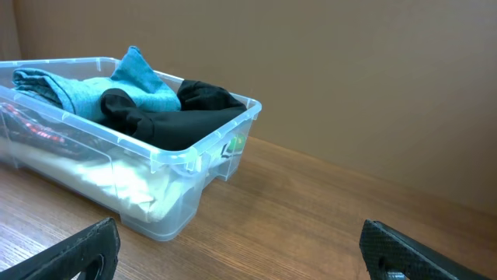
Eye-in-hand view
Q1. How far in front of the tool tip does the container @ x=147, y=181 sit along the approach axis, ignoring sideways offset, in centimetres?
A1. 17.8

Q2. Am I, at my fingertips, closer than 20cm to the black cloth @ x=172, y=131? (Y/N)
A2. N

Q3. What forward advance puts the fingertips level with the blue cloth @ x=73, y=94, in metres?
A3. 0.246

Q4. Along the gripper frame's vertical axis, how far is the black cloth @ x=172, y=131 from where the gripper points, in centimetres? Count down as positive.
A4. 4.9

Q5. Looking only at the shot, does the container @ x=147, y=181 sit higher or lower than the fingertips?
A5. higher

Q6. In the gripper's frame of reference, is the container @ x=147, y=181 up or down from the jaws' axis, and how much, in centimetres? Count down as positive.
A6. 9.9

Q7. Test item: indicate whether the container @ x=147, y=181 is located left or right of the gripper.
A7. left

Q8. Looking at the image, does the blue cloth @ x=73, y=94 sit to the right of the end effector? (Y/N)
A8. N

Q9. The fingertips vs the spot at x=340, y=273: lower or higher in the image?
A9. higher

